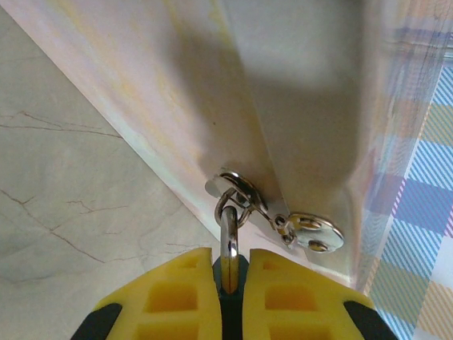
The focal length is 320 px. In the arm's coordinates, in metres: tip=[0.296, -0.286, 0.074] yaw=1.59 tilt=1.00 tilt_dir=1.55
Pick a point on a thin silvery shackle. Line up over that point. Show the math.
Thin silvery shackle: at (230, 237)
Spot straight below the gripper: (110, 206)
Error right in the picture ≈ -0.004 m
Error up in the picture ≈ 0.016 m, ignoring height (the point only appears below the landing spot because of the viewpoint)
Picture right, in the arm's axes = (cos(yaw), sin(yaw)) = (cos(1.59), sin(1.59)) = (-0.019, 1.000)
Picture up, in the arm's axes = (-sin(yaw), cos(yaw)) = (-1.000, -0.019)
Move = error right × picture right + error up × picture up = -0.004 × (-0.019, 1.000) + 0.016 × (-1.000, -0.019) = (-0.016, -0.004) m
Goal = tip + move = (0.296, -0.286) + (-0.016, -0.004) = (0.280, -0.290) m
Distance to move = √((-0.016)² + (-0.004)²) = 0.016 m
Lined up already (within 0.02 m)? 0.016 < 0.02, so yes
